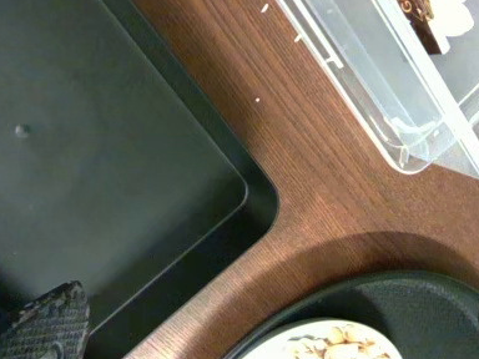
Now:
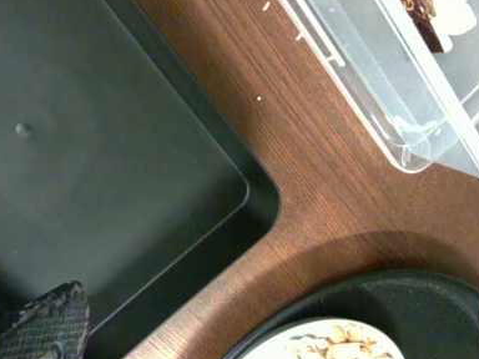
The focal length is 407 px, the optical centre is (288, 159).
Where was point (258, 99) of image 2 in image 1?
[257, 100]
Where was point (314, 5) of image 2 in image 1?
[313, 7]
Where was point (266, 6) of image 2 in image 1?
[264, 8]
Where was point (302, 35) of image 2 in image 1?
[300, 37]
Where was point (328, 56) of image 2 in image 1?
[326, 58]
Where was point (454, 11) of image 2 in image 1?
[452, 14]
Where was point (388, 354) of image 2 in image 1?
[386, 355]
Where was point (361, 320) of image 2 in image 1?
[359, 322]
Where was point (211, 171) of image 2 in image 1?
[210, 172]
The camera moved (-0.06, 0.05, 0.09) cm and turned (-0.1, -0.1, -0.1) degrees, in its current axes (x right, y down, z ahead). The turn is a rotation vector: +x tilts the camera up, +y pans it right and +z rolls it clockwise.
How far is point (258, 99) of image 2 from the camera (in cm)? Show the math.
Same point in image 1: (257, 100)
Lens distortion: small
With the camera's turn undone = (257, 100) rotated by (0.1, 0.1, 0.1) degrees = (258, 99)
Disparity in x = 258 - 258 = 0 px, too small to triangulate
Estimated depth ≈ 28.3 cm
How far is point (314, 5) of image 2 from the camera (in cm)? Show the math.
Same point in image 1: (313, 7)
Lens distortion: small
With the camera's turn undone = (313, 7) rotated by (0.1, 0.1, 0.1) degrees = (314, 6)
Disparity in y = 6 - 5 = 1 px, too small to triangulate
Estimated depth ≈ 27.7 cm
